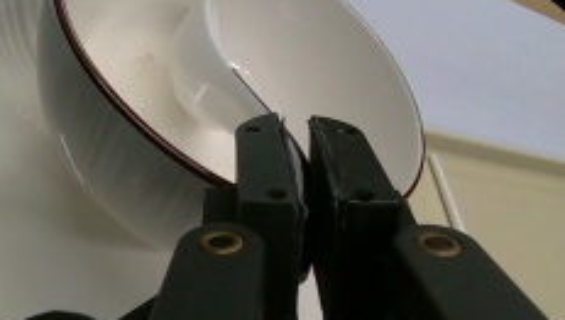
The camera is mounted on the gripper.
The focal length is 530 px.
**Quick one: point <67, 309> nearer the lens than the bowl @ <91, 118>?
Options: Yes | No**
No

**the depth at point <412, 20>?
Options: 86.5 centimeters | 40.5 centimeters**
40.5 centimeters

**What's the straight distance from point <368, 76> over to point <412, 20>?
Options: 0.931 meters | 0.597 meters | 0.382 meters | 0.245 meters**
0.245 meters

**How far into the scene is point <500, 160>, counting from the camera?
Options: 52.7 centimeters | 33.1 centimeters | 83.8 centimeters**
33.1 centimeters

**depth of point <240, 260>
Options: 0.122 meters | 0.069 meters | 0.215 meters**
0.069 meters

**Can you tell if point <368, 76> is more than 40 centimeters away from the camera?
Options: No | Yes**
No

